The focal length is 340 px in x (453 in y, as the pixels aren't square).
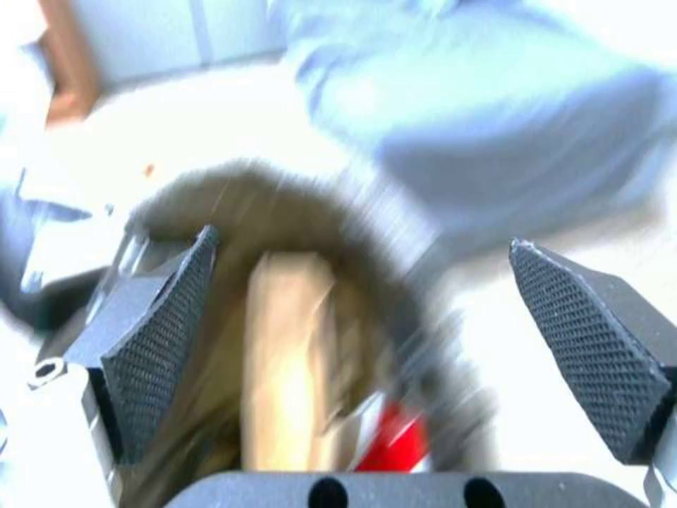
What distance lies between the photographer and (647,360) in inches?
2.81

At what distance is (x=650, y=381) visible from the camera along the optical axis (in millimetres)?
70

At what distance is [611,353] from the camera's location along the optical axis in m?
0.08

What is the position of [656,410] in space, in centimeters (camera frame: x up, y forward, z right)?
(-2.4, 7.1, 6.5)

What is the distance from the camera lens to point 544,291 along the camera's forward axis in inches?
4.16

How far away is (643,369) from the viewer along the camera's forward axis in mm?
71

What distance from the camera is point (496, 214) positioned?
687 millimetres

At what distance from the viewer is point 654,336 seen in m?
0.08

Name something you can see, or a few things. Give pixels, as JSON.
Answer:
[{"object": "paper bag", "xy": [290, 366]}]

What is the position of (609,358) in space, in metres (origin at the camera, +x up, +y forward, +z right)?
(-0.018, 0.080, 0.063)

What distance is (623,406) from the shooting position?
77 mm
